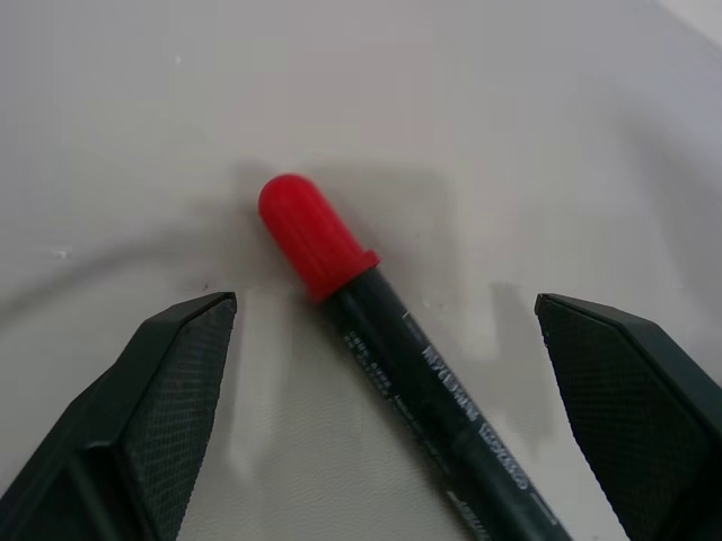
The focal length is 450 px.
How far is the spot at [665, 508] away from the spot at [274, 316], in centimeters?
Approximately 8.2 cm.
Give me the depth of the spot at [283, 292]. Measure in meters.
About 0.110 m.
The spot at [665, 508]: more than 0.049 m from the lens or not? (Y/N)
Y
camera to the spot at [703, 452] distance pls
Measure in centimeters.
5.6 cm.
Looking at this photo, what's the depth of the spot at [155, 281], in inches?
4.0 in, roughly.
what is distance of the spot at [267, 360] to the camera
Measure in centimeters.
10.5 cm, roughly.
